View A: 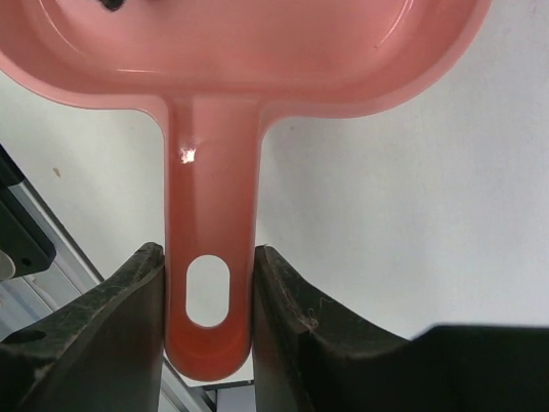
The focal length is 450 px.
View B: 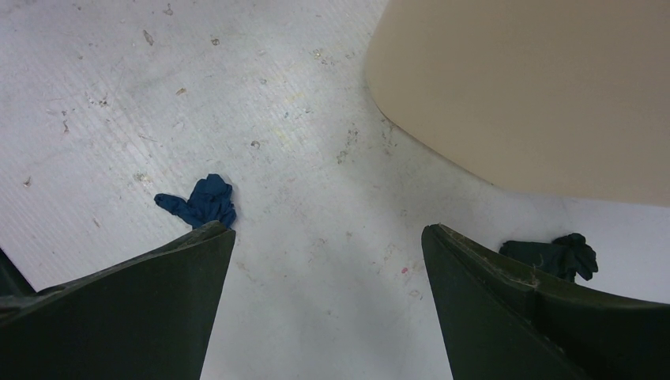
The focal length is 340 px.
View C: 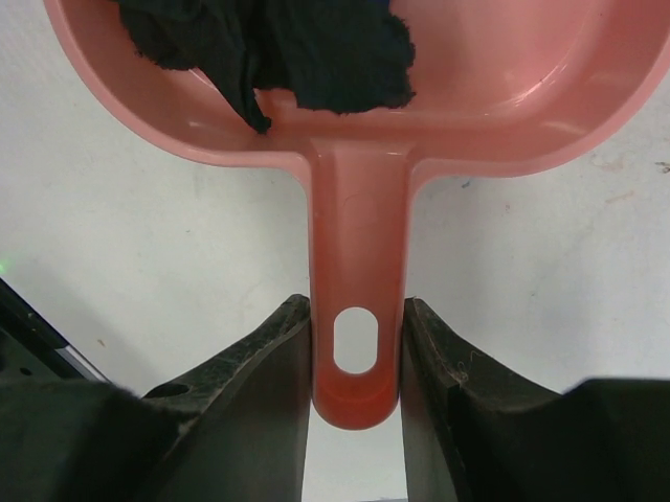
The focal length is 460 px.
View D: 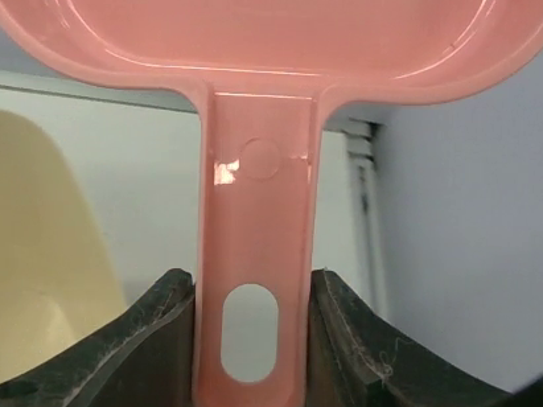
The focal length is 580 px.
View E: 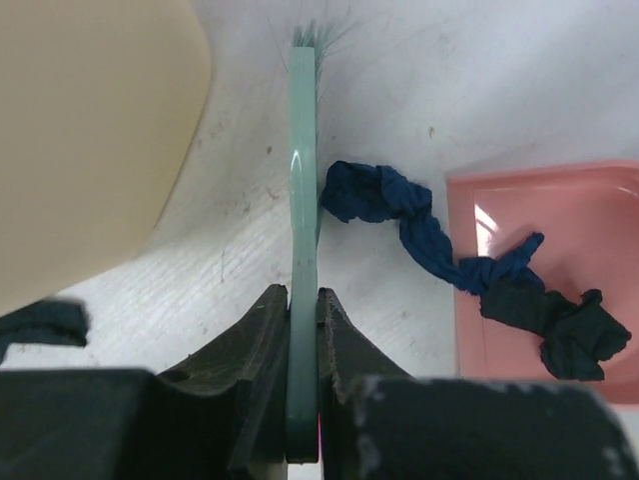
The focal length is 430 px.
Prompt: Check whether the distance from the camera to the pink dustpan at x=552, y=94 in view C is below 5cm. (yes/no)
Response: No

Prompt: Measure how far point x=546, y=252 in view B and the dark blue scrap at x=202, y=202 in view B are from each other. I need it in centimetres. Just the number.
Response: 26.9

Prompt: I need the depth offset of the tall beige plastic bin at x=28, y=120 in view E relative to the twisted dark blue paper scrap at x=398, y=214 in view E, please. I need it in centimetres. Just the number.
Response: -15.5

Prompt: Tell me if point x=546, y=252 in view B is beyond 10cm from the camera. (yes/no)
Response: Yes

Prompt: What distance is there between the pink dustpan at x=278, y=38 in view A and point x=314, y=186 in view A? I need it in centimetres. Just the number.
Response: 8.0

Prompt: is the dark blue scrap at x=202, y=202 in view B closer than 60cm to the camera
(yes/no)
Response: Yes

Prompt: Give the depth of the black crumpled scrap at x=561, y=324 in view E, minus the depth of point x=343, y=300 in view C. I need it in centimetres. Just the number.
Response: 12.1

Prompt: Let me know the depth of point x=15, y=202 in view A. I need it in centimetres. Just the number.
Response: 21.9

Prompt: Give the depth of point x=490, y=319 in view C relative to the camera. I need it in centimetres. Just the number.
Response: 19.7

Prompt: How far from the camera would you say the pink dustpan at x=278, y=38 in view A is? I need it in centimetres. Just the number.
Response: 14.7

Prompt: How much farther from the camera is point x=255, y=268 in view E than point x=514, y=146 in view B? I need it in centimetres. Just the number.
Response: 10.9

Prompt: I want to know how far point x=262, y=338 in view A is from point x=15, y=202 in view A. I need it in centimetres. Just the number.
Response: 17.3

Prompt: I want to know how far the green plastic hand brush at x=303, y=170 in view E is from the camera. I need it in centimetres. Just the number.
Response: 12.0

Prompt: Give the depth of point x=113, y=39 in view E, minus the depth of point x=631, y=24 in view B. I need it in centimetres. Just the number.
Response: 5.6

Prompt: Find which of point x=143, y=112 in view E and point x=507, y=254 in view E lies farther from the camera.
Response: point x=507, y=254 in view E

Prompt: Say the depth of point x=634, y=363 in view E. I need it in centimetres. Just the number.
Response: 25.1

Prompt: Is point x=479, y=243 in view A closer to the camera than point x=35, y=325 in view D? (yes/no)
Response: Yes

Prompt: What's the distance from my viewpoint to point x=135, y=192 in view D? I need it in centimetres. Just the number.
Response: 61.8

